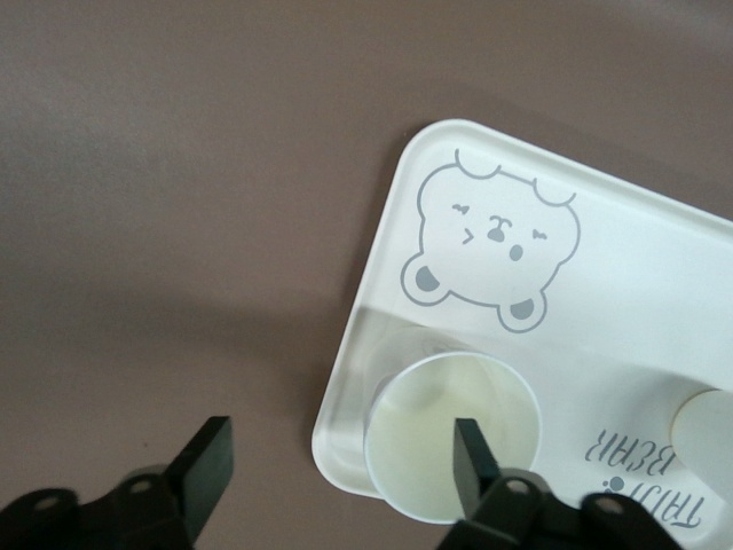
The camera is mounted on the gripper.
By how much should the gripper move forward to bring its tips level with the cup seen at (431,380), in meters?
0.097

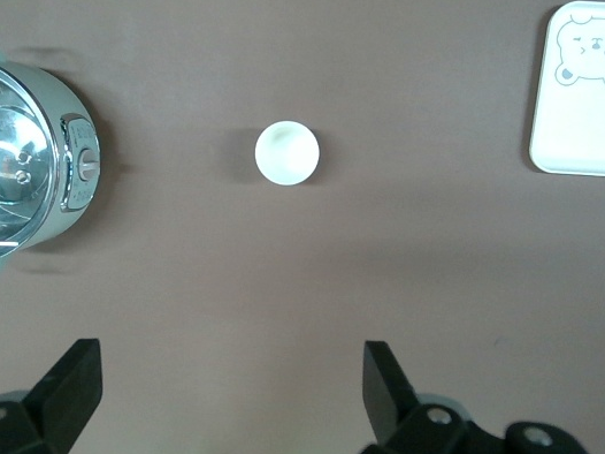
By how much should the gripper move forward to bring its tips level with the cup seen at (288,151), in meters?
0.390

